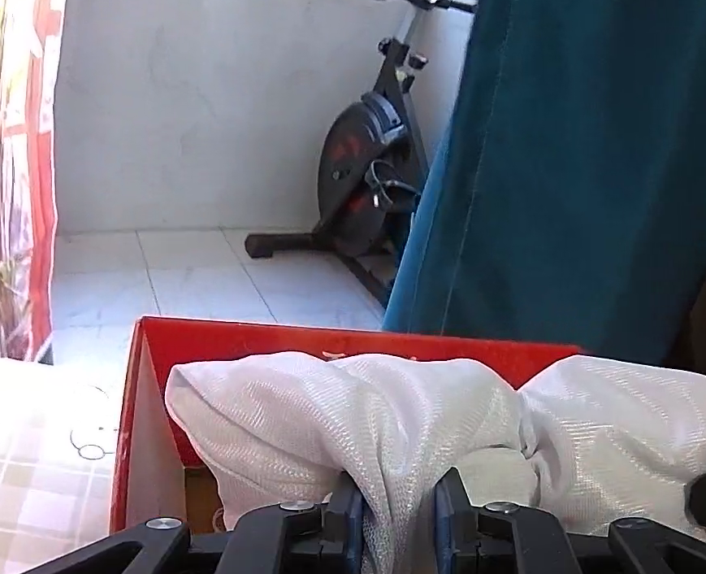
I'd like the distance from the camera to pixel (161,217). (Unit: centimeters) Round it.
198

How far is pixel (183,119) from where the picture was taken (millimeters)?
1866

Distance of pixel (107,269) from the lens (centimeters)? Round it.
171

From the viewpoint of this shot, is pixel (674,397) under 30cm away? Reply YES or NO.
YES

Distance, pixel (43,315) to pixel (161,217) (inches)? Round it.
42

